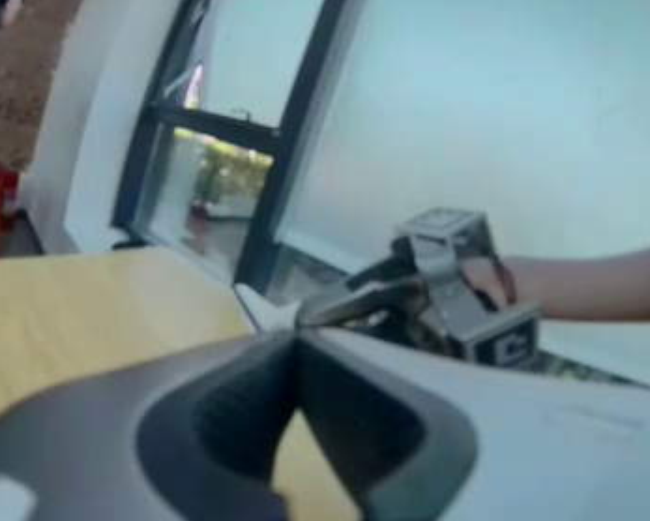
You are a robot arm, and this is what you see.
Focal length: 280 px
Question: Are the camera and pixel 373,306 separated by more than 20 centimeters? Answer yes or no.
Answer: Yes.

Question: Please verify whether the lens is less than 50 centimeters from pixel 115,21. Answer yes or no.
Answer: No.

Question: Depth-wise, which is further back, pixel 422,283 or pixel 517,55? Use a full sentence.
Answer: Of pixel 422,283 and pixel 517,55, the one sitting further away is pixel 517,55.

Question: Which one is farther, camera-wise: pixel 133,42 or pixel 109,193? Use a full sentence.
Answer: Of the two, pixel 133,42 and pixel 109,193, the farther is pixel 109,193.

